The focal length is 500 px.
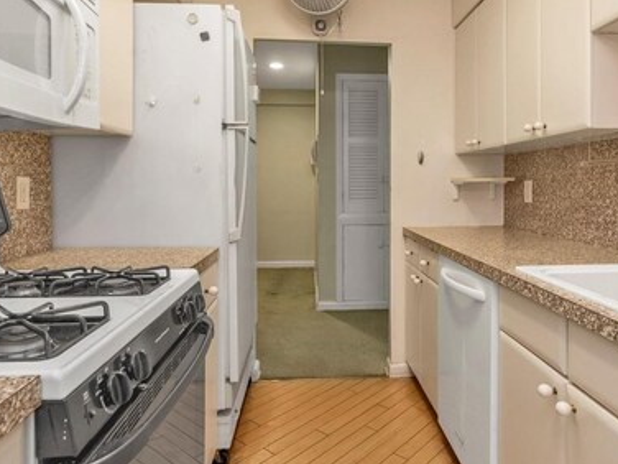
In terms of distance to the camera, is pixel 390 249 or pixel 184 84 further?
pixel 390 249

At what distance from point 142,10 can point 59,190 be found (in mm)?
772

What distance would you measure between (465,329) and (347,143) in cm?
279

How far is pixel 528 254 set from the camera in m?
1.72

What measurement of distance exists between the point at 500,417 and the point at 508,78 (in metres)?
1.38

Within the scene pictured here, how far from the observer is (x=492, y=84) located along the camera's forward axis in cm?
225

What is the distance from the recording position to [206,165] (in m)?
2.00

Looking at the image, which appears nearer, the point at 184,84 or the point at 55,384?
the point at 55,384

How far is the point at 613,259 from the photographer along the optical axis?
5.25 feet

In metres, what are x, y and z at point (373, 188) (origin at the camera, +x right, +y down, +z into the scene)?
(0.59, -0.40, 4.39)

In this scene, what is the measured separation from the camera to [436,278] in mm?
2257

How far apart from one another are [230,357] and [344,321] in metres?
2.07

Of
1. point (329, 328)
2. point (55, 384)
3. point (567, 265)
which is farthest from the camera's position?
point (329, 328)

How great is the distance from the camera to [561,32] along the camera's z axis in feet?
5.19

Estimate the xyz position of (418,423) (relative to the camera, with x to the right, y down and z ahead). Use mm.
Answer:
(527, 899, 2402)

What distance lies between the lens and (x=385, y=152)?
428 centimetres

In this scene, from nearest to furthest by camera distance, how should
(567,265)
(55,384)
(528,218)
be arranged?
(55,384), (567,265), (528,218)

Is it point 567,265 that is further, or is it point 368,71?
point 368,71

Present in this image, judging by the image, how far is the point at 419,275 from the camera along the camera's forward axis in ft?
8.45

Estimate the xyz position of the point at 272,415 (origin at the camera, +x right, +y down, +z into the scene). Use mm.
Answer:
(-168, 884, 2533)

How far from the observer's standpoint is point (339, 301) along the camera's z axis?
4469 mm

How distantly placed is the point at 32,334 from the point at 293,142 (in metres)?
6.00

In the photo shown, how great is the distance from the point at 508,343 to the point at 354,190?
303 cm
